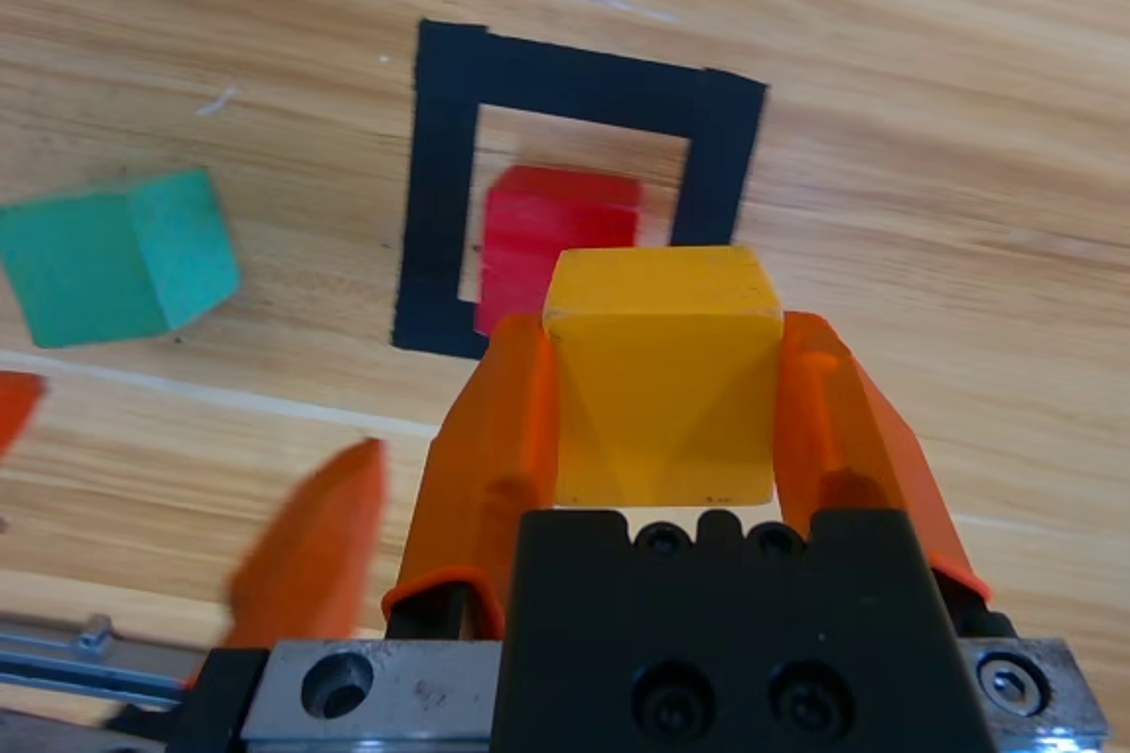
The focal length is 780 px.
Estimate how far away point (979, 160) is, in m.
0.23
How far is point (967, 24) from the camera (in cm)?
21.7
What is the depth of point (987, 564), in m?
0.28
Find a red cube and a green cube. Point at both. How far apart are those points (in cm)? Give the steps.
Red cube: pixel (559, 229), depth ~ 20.6 cm
Green cube: pixel (115, 257), depth ~ 20.3 cm
Offset in the image plane ~ 11.8 cm
Depth offset = 20.6 - 20.3 = 0.3 cm
Total distance = sqrt(offset in the image plane**2 + depth offset**2) = sqrt(11.8**2 + 0.3**2) = 11.8 cm
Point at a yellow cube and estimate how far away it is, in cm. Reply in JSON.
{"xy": [659, 369], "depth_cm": 13.6}
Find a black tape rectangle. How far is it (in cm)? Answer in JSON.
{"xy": [436, 184], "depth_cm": 23.6}
